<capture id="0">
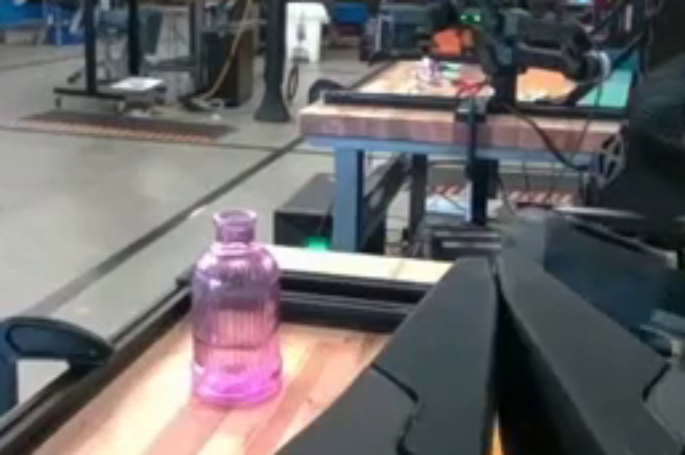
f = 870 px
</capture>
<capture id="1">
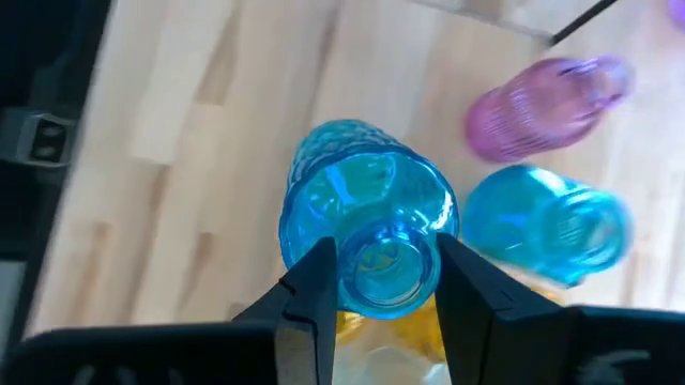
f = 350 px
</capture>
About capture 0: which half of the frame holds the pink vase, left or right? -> Left.
